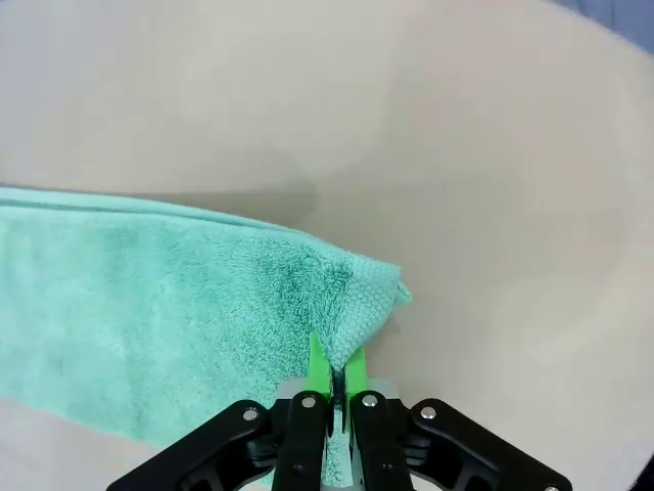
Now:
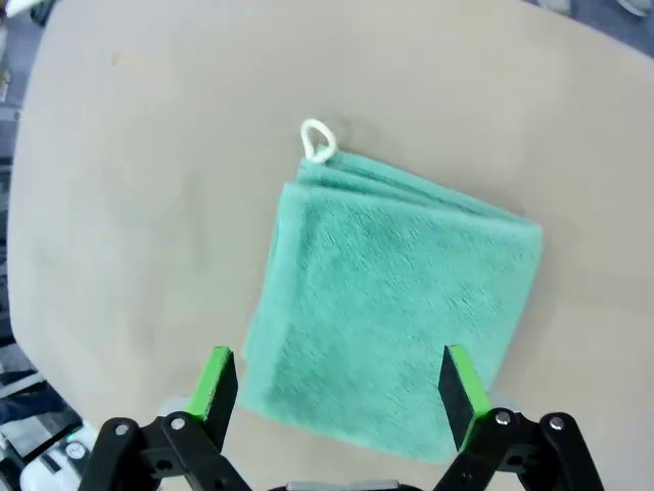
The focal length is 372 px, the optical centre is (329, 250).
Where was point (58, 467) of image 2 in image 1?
out of view
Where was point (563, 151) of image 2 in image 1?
[141, 115]
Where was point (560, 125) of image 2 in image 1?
[134, 88]
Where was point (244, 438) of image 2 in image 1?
[49, 455]
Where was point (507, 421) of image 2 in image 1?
on the gripper
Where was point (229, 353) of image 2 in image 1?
on the gripper
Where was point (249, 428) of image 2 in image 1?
[46, 445]
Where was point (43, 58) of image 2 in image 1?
out of view
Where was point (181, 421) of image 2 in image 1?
on the gripper
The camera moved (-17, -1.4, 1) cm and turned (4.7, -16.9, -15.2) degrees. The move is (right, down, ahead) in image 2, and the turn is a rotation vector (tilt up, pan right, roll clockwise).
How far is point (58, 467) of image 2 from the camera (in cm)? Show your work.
Match in image 1: out of view, so can't triangulate
Depth: about 44.7 cm
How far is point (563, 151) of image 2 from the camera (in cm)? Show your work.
Match in image 1: (141, 115)
Lens distortion: too large to triangulate
Depth: about 19.2 cm
